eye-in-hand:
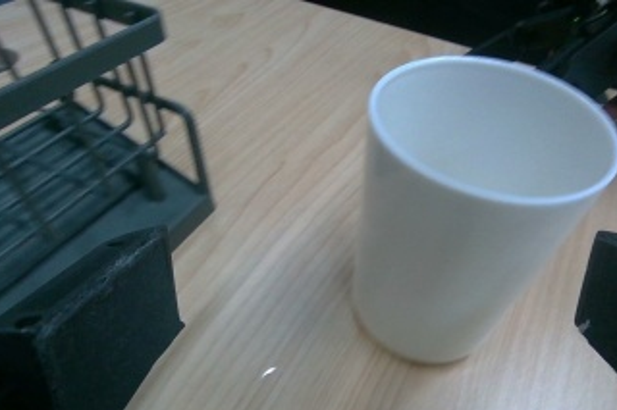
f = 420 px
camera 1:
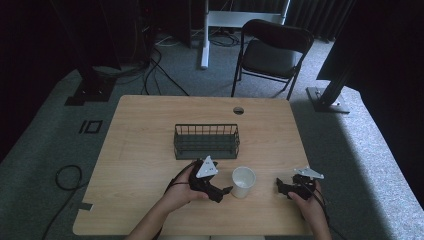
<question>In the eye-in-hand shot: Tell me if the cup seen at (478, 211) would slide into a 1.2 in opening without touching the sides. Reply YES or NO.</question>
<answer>NO</answer>
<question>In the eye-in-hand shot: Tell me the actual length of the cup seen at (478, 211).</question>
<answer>4.4 in</answer>
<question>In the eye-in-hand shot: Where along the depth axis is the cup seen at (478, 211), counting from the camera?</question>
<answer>4.2 in</answer>
